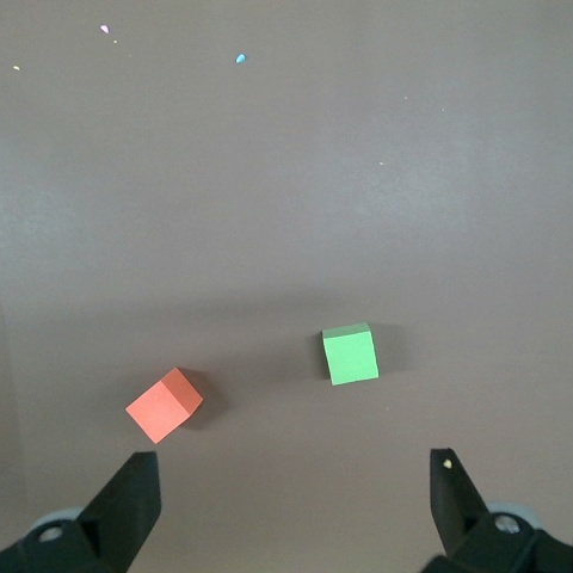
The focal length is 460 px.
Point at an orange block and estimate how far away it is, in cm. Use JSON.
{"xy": [165, 406], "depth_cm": 57.7}
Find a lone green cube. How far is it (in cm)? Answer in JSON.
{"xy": [350, 353], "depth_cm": 56.5}
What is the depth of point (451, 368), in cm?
62.4
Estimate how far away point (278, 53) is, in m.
0.58
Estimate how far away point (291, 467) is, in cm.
64.6
